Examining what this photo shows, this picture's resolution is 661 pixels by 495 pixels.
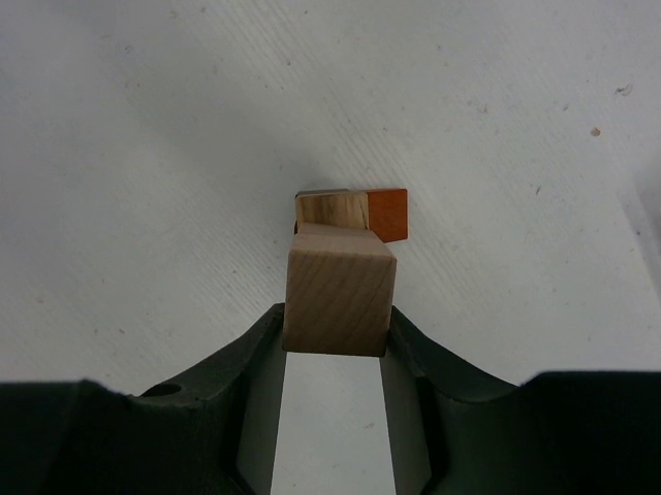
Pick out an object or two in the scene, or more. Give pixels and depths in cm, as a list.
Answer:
- tan block (331, 209): 17.0 cm
- light tan cube (340, 290): 11.3 cm
- orange block (388, 215): 22.7 cm

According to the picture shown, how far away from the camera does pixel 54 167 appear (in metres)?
0.225

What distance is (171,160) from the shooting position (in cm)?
22.7

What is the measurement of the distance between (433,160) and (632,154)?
0.121 meters

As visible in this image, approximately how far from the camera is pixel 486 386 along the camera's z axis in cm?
7.3

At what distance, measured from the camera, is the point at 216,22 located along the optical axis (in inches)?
8.42

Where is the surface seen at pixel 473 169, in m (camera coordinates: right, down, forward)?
(0.079, -0.049, 0.237)

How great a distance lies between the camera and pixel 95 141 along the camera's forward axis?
223 mm

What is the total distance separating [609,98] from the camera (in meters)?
0.232

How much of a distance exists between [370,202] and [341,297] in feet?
0.375

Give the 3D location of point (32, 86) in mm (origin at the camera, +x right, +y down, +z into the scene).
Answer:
(-165, -90, 216)

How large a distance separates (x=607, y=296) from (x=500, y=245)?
0.267 feet

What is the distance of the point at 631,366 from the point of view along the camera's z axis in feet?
0.883

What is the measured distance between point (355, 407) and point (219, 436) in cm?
22.1

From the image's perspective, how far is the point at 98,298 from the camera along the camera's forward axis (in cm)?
24.0

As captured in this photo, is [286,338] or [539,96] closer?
[286,338]

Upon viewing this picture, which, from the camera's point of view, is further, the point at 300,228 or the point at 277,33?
the point at 277,33

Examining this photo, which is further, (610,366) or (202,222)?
(610,366)
